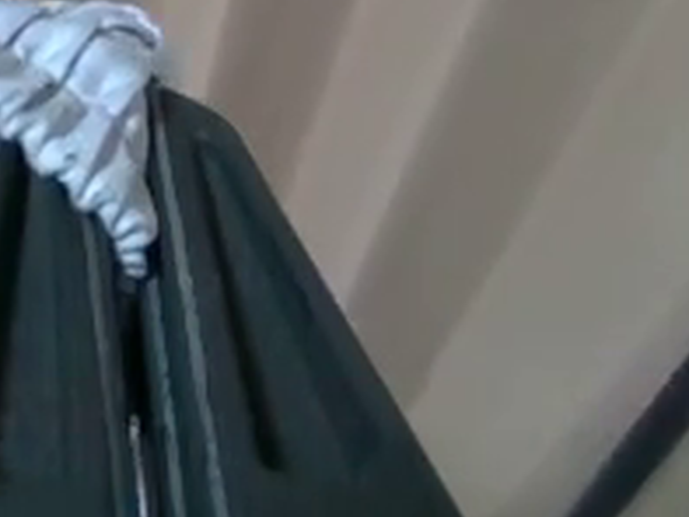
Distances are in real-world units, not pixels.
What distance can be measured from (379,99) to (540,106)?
0.384 ft

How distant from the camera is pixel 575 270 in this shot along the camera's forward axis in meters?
0.972

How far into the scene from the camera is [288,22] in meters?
0.885

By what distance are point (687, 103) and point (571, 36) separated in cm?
8.7

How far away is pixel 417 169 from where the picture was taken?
0.951 metres

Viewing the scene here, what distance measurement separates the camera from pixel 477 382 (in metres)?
1.082

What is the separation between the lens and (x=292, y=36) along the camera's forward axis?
0.897m

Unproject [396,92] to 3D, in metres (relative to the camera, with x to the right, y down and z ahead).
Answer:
(0.037, -0.127, 0.913)

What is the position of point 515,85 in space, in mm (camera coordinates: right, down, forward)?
(118, -126, 881)

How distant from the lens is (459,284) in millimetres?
1013

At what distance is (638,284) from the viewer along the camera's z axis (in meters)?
0.961

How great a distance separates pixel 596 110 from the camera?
875 millimetres

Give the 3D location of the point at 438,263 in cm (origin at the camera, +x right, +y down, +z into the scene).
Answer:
(7.2, 0.4, 100.4)

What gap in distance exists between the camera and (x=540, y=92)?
2.881ft
